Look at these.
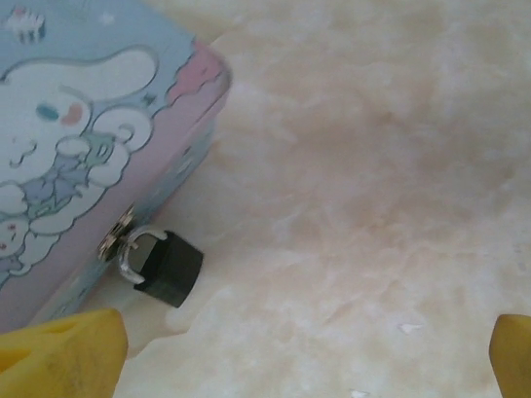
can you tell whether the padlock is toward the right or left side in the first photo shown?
left
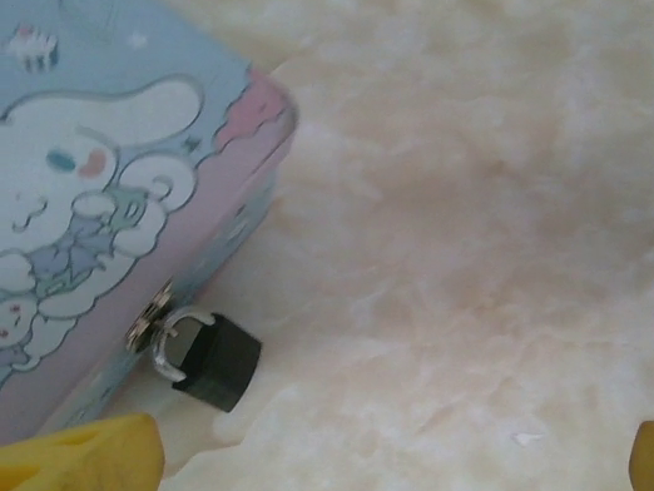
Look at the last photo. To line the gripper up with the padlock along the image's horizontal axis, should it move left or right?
left
